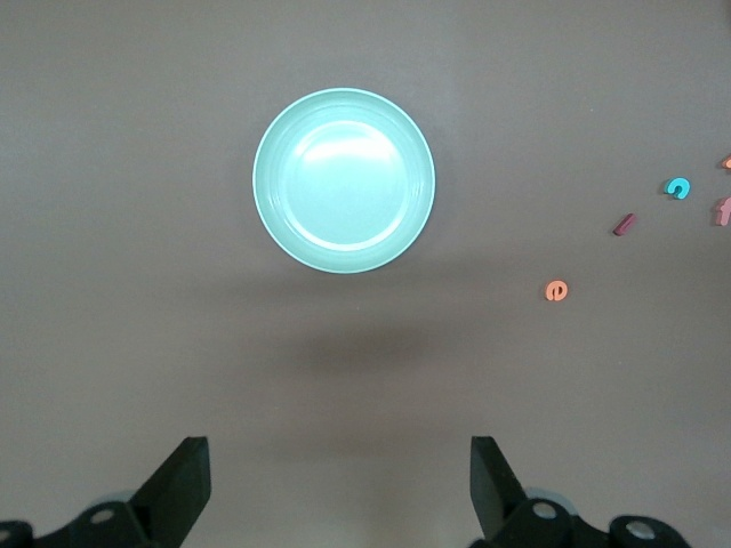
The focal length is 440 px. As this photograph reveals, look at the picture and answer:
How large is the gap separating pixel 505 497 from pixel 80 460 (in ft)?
2.095

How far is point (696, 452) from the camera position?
583 millimetres

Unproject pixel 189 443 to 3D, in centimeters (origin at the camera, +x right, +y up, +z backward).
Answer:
(-5.9, -5.4, -14.5)

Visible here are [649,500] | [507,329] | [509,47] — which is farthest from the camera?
[649,500]

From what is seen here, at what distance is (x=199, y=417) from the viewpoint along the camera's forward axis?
55.9cm

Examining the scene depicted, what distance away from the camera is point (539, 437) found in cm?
57.4

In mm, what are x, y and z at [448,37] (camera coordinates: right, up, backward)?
(85, 260, -472)

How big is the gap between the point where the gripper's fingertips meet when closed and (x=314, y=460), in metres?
0.450

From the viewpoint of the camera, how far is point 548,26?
47.2 centimetres

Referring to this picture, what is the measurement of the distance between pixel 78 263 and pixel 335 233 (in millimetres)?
305

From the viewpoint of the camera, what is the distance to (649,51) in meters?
0.479

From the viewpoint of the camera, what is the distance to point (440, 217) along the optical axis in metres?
0.513

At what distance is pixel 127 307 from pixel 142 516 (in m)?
0.478

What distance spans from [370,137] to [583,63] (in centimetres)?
24.6

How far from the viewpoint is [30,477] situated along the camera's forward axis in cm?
57.3

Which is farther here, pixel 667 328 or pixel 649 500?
pixel 649 500

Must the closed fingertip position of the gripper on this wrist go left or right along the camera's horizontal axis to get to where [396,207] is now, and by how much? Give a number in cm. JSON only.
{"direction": "right", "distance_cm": 4.2}

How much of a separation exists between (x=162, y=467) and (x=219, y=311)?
42.2 cm

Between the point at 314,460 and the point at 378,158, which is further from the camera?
the point at 314,460

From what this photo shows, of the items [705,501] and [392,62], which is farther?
[705,501]

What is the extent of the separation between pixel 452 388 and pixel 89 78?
54.7cm

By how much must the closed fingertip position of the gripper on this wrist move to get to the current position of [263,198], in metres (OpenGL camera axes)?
(-0.105, 0.151, -0.320)

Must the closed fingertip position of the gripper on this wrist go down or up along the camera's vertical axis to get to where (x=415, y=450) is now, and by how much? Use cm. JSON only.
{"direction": "down", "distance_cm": 16.1}

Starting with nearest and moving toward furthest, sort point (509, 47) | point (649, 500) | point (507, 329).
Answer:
point (509, 47) → point (507, 329) → point (649, 500)

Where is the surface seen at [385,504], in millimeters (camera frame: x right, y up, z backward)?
(22, -302, -590)

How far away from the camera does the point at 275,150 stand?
48.0 centimetres

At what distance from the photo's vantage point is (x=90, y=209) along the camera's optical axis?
50.3 centimetres
